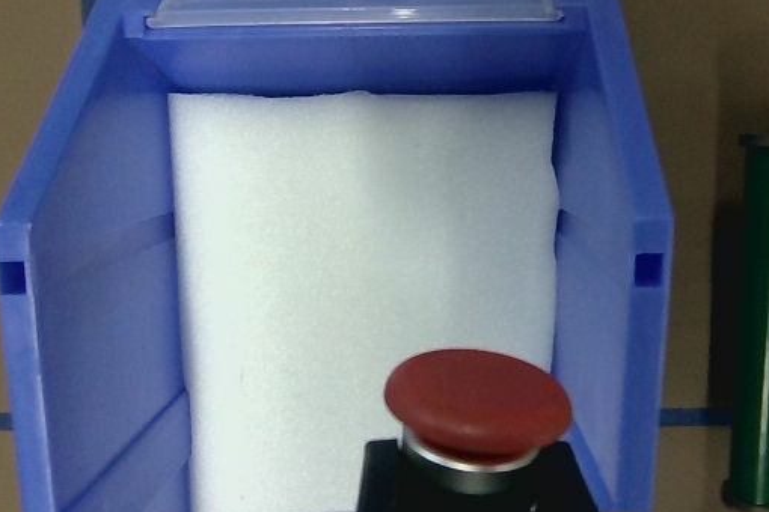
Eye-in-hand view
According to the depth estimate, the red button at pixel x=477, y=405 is 0.143 meters from the camera.
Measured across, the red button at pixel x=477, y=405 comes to 0.039 meters.
